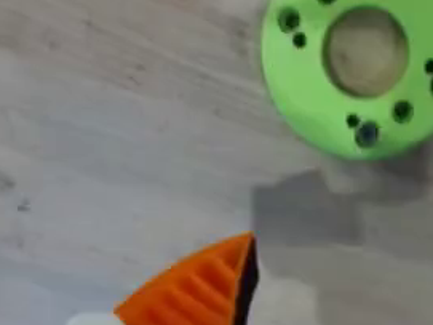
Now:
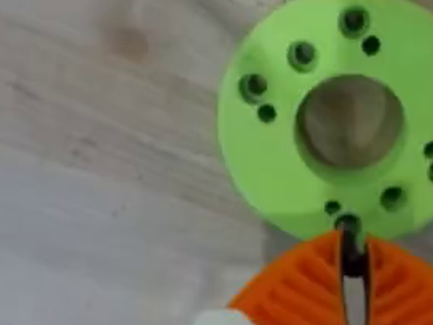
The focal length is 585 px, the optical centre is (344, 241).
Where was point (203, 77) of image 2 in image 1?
[234, 9]
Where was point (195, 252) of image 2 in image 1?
[226, 163]
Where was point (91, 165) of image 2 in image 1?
[143, 88]
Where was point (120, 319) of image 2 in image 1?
[163, 229]
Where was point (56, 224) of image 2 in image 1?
[113, 142]
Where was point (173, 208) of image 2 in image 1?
[208, 124]
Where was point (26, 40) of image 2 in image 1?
out of view
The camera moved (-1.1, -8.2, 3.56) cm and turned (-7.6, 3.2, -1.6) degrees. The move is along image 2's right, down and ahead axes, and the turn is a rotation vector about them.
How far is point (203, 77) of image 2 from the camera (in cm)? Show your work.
Same point in image 1: (234, 9)
Lens distortion: small
With the camera's turn undone = (234, 9) rotated by (7.6, -3.2, 1.6) degrees = (199, -94)
Parallax in y = -94 - 77 = -171 px
Pixels from centre = -94 - 241 = -335 px
Depth = (focal length * move down - pixels from centre * move ahead) / parallax = (585 * (-8.2) - (-335) * 3.56) / (-171) = (-4797 - (-1192.6)) / (-171) = -3604.4 / (-171) = 21.1 cm
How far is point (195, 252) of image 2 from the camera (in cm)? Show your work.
Same point in image 1: (226, 163)
Lens distortion: small
With the camera's turn undone = (226, 163) rotated by (7.6, -3.2, 1.6) degrees = (191, 77)
Parallax in y = 77 - 252 = -175 px
Pixels from centre = 77 - 241 = -164 px
Depth = (focal length * move down - pixels from centre * move ahead) / parallax = (585 * (-8.2) - (-164) * 3.56) / (-175) = (-4797 - (-583.84)) / (-175) = -4213.16 / (-175) = 24.1 cm
